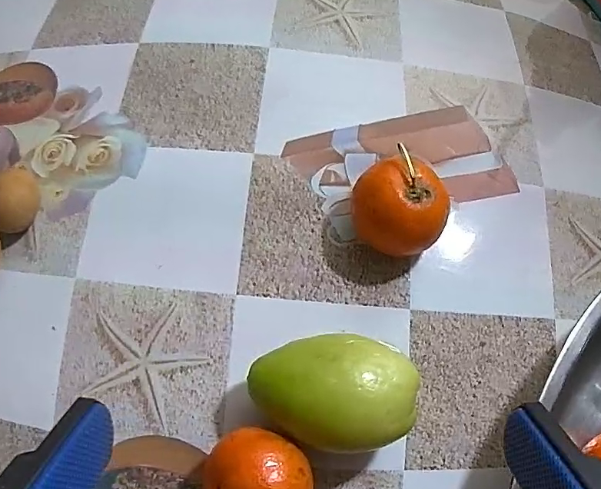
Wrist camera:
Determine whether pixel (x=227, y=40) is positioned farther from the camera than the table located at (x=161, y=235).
yes
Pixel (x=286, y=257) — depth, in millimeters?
185 millimeters
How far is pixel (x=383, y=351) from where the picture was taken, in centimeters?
14.2 centimeters
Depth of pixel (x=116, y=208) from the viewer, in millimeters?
188 millimeters
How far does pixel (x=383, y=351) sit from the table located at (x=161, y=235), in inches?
3.9 inches
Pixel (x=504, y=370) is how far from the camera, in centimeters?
17.3 centimeters
